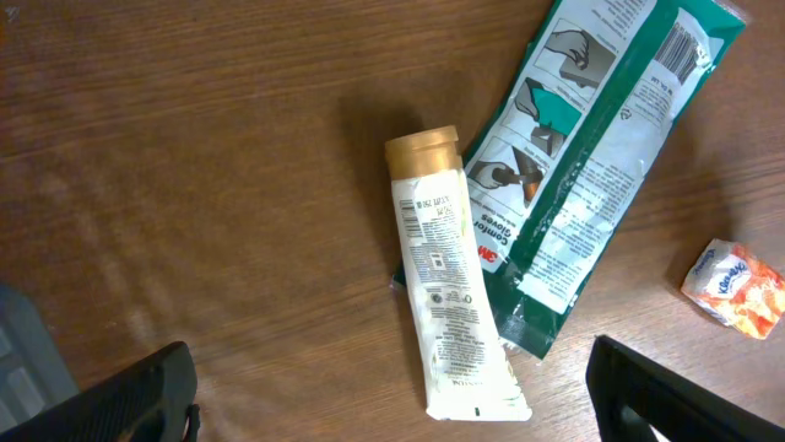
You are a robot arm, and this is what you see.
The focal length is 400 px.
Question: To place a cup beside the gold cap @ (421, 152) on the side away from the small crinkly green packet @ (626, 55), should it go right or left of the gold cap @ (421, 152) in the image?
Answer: left

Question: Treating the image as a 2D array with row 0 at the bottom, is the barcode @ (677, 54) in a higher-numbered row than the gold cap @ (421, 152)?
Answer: yes

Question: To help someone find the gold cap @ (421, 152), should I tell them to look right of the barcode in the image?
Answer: no

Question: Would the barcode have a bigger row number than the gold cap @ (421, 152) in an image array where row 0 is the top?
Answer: no

